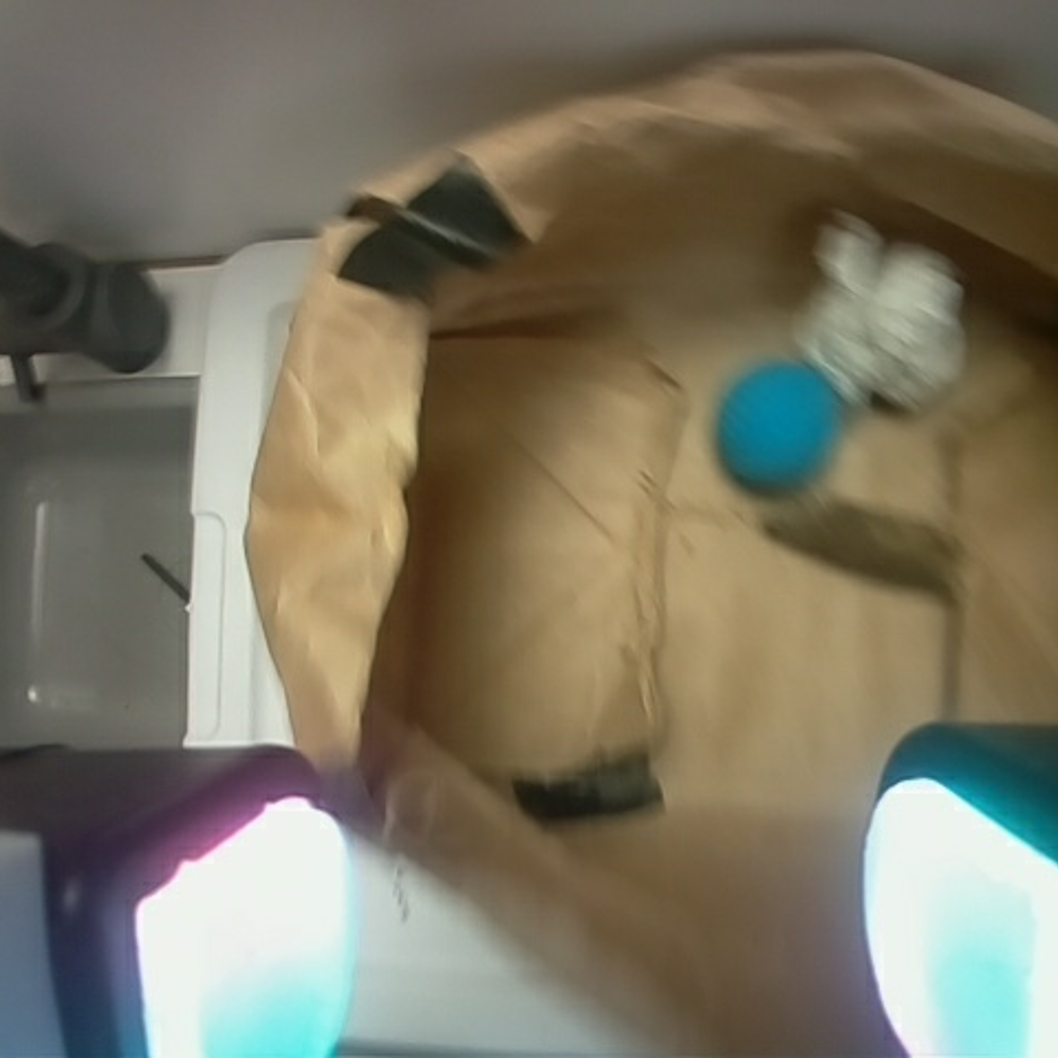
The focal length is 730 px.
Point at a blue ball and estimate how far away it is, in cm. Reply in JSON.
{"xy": [779, 422], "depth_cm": 22.1}
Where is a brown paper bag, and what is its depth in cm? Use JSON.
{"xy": [331, 505], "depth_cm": 14.9}
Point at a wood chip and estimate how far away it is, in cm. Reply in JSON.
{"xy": [867, 543], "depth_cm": 24.0}
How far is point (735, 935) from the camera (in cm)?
24.1
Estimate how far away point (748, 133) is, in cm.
17.2
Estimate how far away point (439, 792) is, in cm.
16.6
